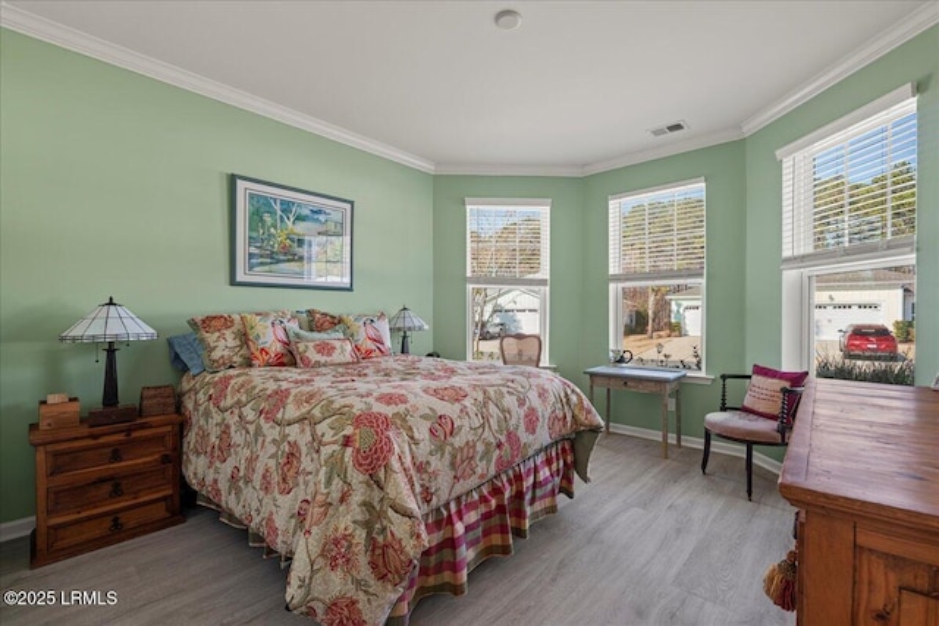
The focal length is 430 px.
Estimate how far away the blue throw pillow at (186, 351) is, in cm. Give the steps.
Opposite edges: (186, 332), (194, 375)
True size ≈ 28.0 cm
Size in pixels = √((194 − 186)² + (375 − 332)²) = 44 px
Distance = focal length × true size ÷ size in pixels = 430 × 28.0 ÷ 44 = 273.6 cm
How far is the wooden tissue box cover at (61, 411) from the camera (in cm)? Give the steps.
Opposite edges: (38, 411), (80, 411)
True size ≈ 21.1 cm
Size in pixels = 80 − 38 = 42 px
Distance = focal length × true size ÷ size in pixels = 430 × 21.1 ÷ 42 = 216.0 cm
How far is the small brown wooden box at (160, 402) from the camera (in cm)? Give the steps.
Opposite edges: (139, 401), (177, 400)
True size ≈ 21.6 cm
Size in pixels = √((177 − 139)² + (401 − 400)²) = 38 px
Distance = focal length × true size ÷ size in pixels = 430 × 21.6 ÷ 38 = 244.4 cm
